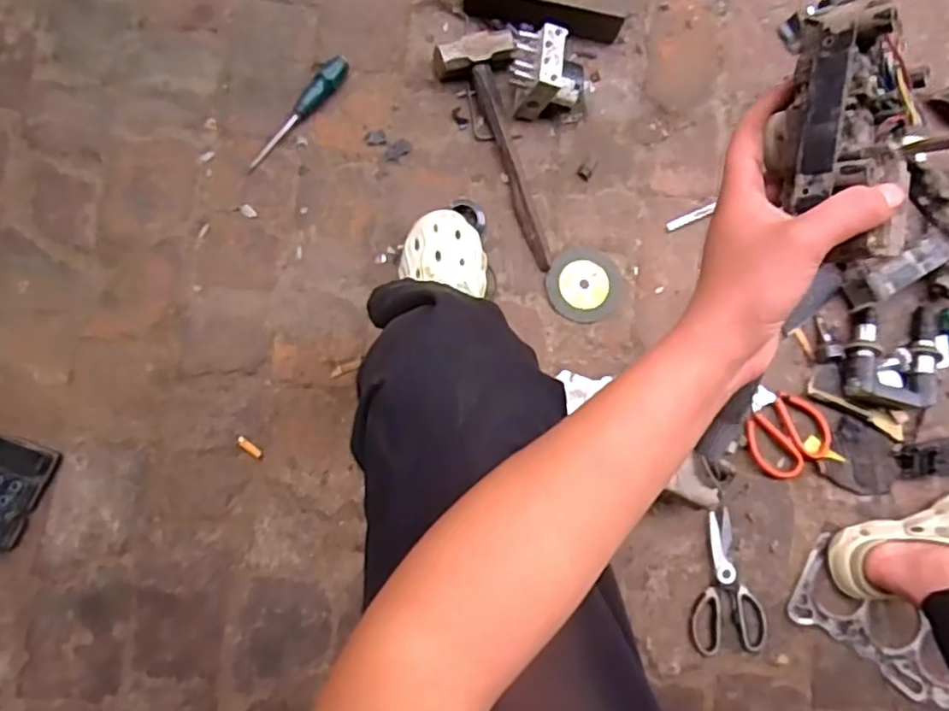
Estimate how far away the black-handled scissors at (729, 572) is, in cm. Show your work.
Opposite edges: (728, 510), (741, 646)
Actual size across the view: about 17.5 cm
Size in pixels = sqrt((741 - 728)^2 + (646 - 510)^2) = 137 px
Focal length: about 670 px
Depth = focal length * actual size / size in pixels = 670 * 17.5 / 137 = 85.6 cm
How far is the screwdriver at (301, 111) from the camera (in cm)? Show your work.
Opposite edges: (333, 56), (249, 173)
Actual size across the view: about 19.0 cm
Size in pixels = sqrt((333 - 249)^2 + (173 - 56)^2) = 144 px
Depth = focal length * actual size / size in pixels = 670 * 19.0 / 144 = 88.4 cm
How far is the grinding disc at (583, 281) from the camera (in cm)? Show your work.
Opposite edges: (544, 284), (621, 284)
Actual size across the view: about 10.4 cm
Size in pixels = 621 - 544 = 77 px
Depth = focal length * actual size / size in pixels = 670 * 10.4 / 77 = 90.5 cm
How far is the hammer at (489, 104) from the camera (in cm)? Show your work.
Opposite edges: (499, 29), (539, 270)
Actual size across the view: about 32.5 cm
Size in pixels = sqrt((539 - 499)^2 + (270 - 29)^2) = 244 px
Depth = focal length * actual size / size in pixels = 670 * 32.5 / 244 = 89.2 cm
